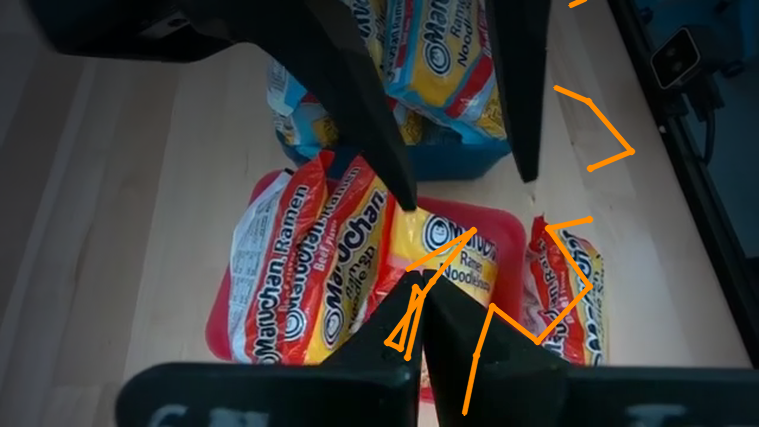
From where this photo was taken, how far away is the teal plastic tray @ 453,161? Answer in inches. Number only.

12.0

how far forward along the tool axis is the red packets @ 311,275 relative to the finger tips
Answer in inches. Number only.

3.1

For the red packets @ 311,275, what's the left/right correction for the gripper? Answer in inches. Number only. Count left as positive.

1.9

